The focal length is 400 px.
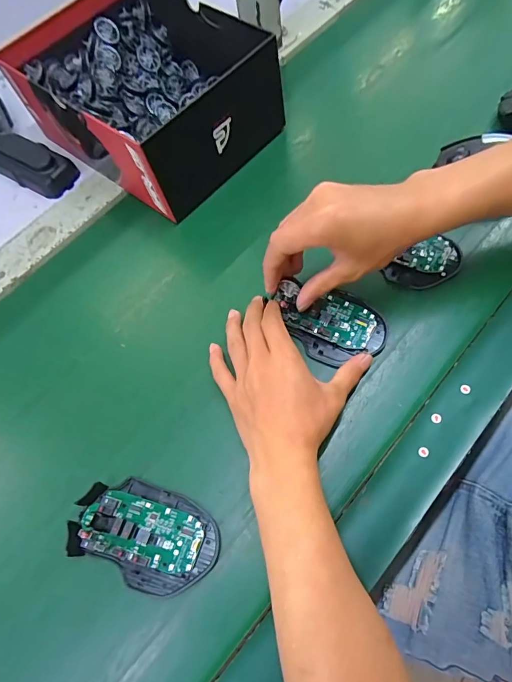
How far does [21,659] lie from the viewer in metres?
0.282

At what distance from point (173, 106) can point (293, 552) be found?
1.704ft

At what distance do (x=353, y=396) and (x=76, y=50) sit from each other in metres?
0.513

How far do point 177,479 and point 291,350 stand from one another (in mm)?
144

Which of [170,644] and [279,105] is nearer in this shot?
[170,644]

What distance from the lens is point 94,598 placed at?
293mm

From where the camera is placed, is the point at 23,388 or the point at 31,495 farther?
the point at 23,388

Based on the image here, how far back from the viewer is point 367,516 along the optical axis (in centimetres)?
29.2

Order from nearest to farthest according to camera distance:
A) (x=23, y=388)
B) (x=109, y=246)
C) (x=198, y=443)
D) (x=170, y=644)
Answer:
(x=170, y=644), (x=198, y=443), (x=23, y=388), (x=109, y=246)

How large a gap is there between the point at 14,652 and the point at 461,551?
17.04 inches

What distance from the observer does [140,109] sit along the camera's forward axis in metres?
0.528

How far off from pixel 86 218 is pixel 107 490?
0.309 meters

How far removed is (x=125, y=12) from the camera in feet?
1.802

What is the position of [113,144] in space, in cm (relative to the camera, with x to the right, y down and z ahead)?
(-13.0, -18.0, 42.9)

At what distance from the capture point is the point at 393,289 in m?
0.389

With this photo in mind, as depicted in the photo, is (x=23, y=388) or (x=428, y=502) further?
(x=23, y=388)

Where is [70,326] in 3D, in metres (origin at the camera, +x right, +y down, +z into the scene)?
(-0.177, -0.008, 0.417)

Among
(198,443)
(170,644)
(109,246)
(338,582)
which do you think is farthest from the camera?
(109,246)

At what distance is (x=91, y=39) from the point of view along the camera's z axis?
20.92 inches

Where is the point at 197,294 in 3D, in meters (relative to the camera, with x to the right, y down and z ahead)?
(-0.056, -0.042, 0.419)

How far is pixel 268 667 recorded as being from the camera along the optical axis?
256 mm

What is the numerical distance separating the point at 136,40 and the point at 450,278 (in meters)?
0.479

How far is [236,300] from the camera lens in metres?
0.420
